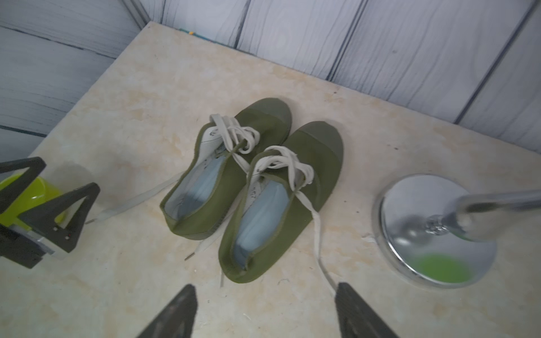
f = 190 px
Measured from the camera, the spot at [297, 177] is 23.6 cm away.
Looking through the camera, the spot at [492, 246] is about 23.8 cm away.
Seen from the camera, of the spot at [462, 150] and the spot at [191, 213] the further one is the spot at [462, 150].
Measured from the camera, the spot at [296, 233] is 25.5 cm away.
